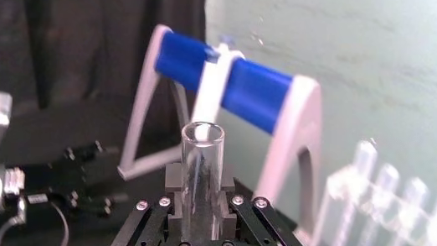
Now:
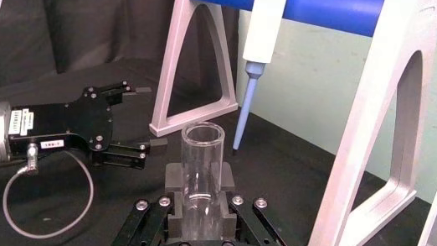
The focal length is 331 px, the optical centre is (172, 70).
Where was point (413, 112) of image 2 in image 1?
[310, 183]
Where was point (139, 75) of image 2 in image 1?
[113, 113]
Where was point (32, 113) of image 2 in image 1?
[22, 174]
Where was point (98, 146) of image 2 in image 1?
[73, 202]
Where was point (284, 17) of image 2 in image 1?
[222, 105]
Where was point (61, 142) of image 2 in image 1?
[44, 196]
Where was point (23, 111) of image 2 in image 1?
[15, 171]
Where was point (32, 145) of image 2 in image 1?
[21, 200]
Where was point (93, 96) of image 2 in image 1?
[71, 156]
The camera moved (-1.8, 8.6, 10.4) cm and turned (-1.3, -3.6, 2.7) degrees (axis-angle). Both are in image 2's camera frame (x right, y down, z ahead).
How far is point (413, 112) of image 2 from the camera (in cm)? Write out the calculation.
In image 1: (310, 183)
Lens distortion: small
With the camera's turn undone = (310, 183) rotated by (1.3, 3.6, -2.7) degrees = (339, 171)
Parallax in x = 339 - 413 = -74 px
Pixels from centre = 339 - 172 = 167 px
Depth = (focal length * move right - pixels from centre * move ahead) / parallax = (331 * (-1.8) - 167 * 10.4) / (-74) = (-595.8 - 1736.8) / (-74) = -2332.6 / (-74) = 31.5 cm
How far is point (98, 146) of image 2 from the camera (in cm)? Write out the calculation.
In image 1: (73, 202)
Lens distortion: small
With the camera's turn undone = (73, 202) rotated by (1.3, 3.6, -2.7) degrees = (102, 195)
Parallax in y = 195 - 146 = 49 px
Pixels from centre = 195 - 70 = 125 px
Depth = (focal length * move down - pixels from centre * move ahead) / parallax = (331 * 8.6 - 125 * 10.4) / 49 = (2846.6 - 1300) / 49 = 1546.6 / 49 = 31.6 cm
